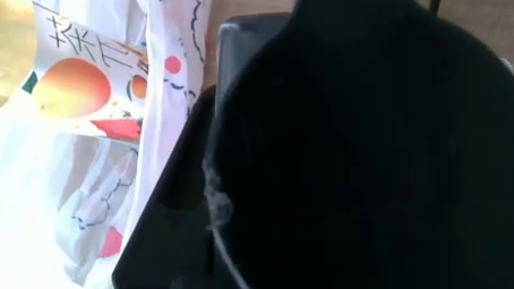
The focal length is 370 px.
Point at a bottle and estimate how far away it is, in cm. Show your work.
Position in the image: (26, 65)
Endpoints: (1, 114), (26, 0)
Size in pixels = sqrt((26 - 1)^2 + (114 - 0)^2) = 117 px
Real size: about 6.5 cm
Distance = focal length * real size / size in pixels = 370 * 6.5 / 117 = 20.6 cm
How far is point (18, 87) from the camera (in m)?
0.198
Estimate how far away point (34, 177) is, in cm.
31.9
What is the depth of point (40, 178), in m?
0.319
